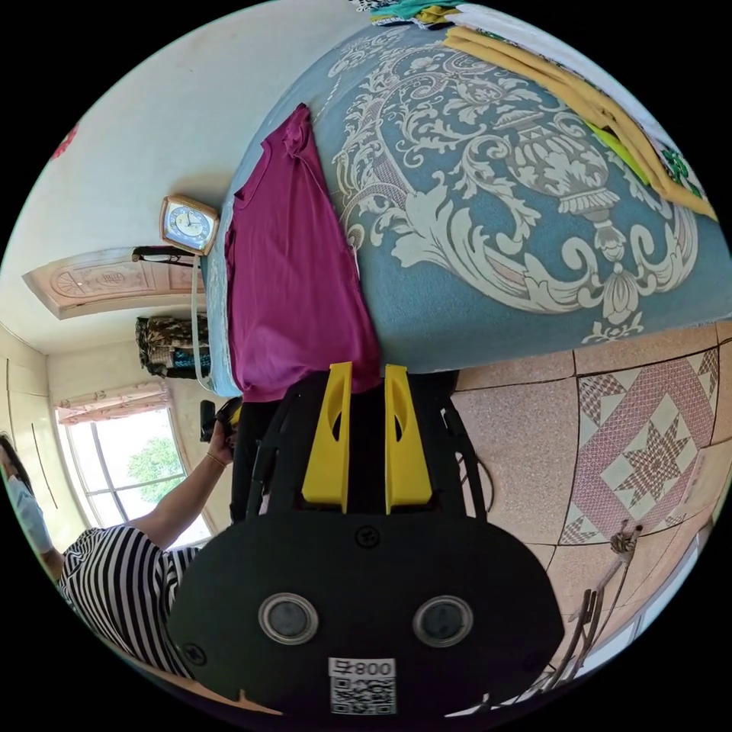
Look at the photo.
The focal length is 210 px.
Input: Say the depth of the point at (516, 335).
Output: 12.3 cm.
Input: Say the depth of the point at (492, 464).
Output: 60.9 cm.
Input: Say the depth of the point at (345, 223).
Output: 19.6 cm.
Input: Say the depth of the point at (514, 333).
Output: 12.2 cm.
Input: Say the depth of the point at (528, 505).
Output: 50.2 cm.
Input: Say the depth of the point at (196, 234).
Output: 83.9 cm.
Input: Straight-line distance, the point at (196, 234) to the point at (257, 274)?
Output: 104.6 cm.
